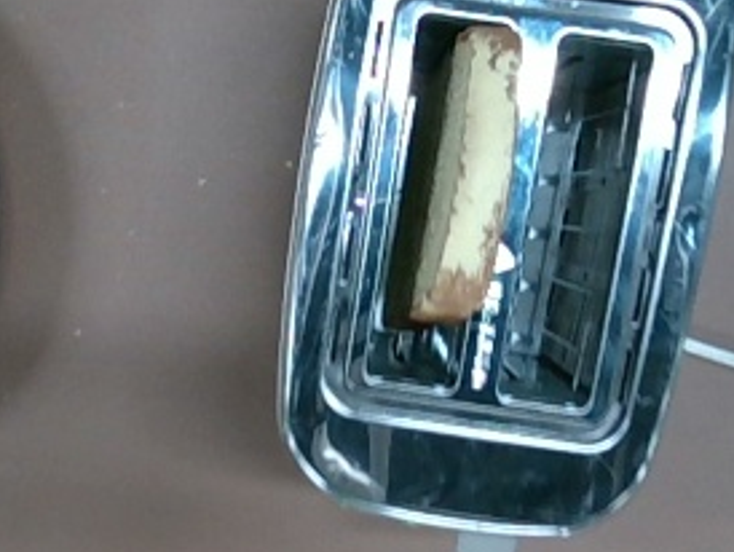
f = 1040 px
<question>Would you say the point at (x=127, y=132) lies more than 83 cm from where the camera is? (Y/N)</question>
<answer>N</answer>
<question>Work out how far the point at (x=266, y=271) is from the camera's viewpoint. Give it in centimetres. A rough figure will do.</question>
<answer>about 58 cm</answer>
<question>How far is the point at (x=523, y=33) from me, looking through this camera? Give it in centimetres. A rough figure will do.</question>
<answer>about 39 cm</answer>
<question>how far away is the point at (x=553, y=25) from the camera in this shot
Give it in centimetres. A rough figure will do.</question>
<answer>about 39 cm</answer>
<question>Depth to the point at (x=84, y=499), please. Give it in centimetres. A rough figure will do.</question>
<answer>about 58 cm</answer>
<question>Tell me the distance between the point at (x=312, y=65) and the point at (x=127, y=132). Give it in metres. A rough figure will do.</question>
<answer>about 0.11 m</answer>
